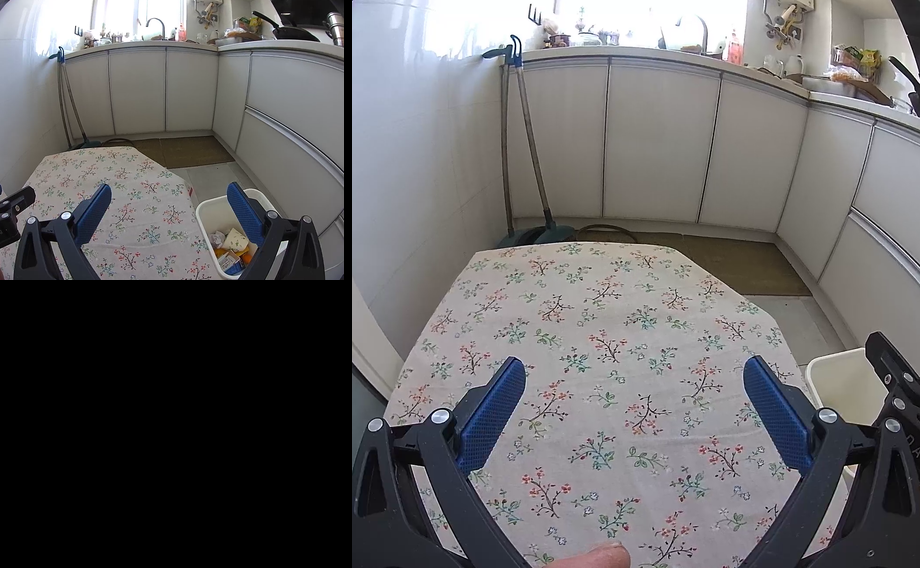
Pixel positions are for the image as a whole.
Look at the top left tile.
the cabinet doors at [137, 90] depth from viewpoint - 95.9 cm.
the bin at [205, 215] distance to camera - 34.4 cm.
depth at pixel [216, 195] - 68.3 cm.
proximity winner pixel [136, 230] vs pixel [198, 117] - Pixel [136, 230].
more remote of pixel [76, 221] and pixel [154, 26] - Pixel [154, 26].
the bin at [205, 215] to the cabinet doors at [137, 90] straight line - 89.0 cm.
